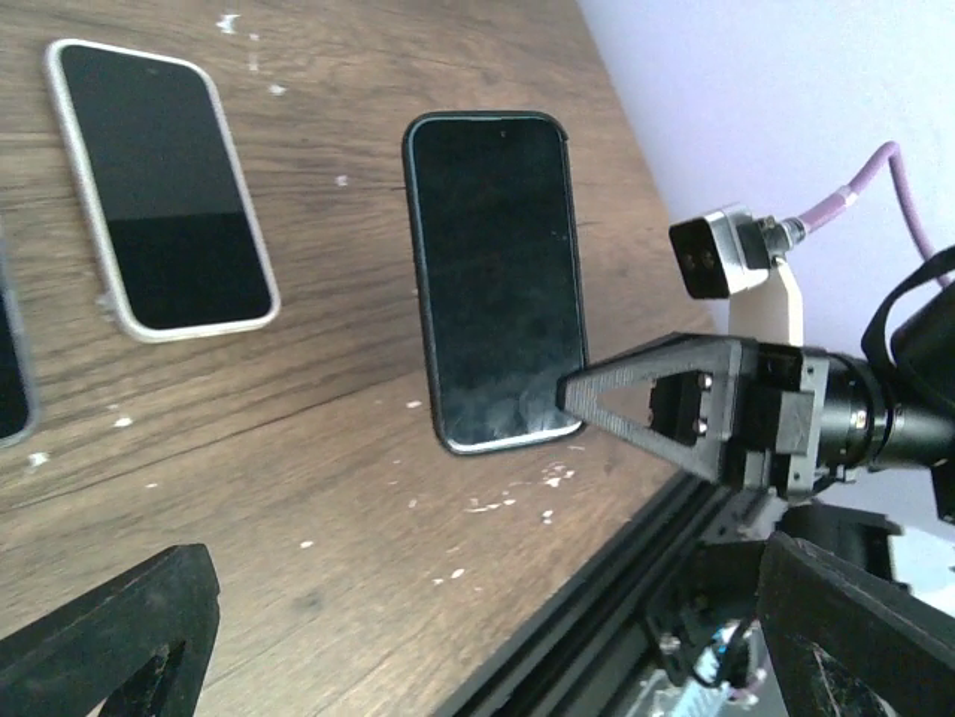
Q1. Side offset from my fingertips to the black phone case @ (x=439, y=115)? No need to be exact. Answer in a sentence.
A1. The arm's lateral step to align the jaws with the black phone case @ (x=439, y=115) is 2cm to the left.

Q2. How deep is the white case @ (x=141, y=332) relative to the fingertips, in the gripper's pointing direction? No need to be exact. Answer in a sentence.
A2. In the gripper's forward direction, the gap from the tips to the white case @ (x=141, y=332) measures 17cm.

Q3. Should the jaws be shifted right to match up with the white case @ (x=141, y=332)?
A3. No.

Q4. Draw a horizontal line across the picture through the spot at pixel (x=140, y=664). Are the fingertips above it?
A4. Yes.

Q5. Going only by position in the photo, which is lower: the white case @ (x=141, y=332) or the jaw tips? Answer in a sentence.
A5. In the photo, the jaw tips appear lower than the white case @ (x=141, y=332).

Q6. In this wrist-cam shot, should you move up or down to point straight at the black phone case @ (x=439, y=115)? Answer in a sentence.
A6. In the camera picture, the vertical way to aim at the black phone case @ (x=439, y=115) is up.

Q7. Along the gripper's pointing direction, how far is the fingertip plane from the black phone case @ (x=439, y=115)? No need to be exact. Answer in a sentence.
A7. In the pointing direction, the distance still to close between the jaws and the black phone case @ (x=439, y=115) is 20cm.

